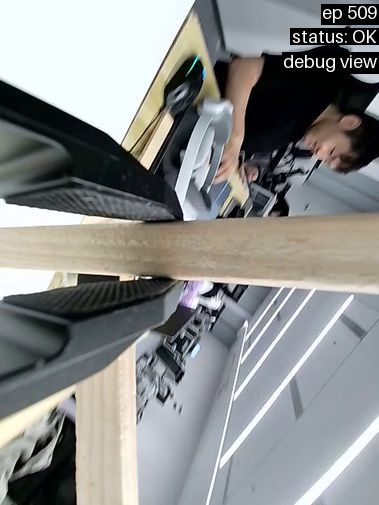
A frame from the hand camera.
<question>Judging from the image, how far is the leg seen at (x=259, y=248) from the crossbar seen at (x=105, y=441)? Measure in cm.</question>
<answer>11 centimetres.</answer>
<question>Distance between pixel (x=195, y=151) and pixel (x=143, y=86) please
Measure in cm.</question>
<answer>15 centimetres.</answer>
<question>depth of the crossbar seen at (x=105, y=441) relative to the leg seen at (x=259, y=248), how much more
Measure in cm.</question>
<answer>3 centimetres.</answer>
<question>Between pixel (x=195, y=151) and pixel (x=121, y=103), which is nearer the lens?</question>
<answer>Pixel (x=121, y=103).</answer>
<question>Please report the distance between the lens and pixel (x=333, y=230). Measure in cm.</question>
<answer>7 centimetres.</answer>
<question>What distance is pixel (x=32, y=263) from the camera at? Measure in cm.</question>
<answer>11 centimetres.</answer>
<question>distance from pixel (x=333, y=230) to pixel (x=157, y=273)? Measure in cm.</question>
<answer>6 centimetres.</answer>
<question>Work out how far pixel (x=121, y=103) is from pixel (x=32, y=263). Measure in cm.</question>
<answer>34 centimetres.</answer>
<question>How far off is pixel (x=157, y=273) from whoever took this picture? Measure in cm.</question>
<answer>9 centimetres.</answer>
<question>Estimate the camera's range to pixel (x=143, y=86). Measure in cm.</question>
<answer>38 centimetres.</answer>
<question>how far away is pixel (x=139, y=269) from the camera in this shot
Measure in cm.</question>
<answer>9 centimetres.</answer>
